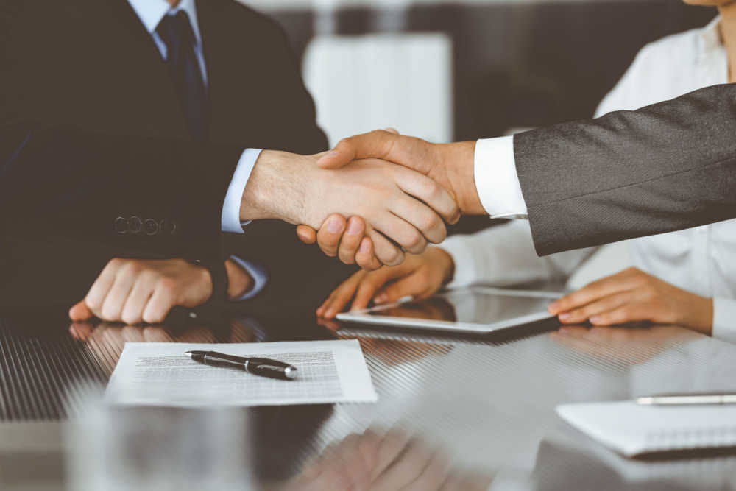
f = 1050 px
Q: Ignore everything else; how wide is the black pen? (Unit: centimeters)
A: 1.0
Q: Depth-wise, the black pen or the tablet computer: which comes first?
A: black pen
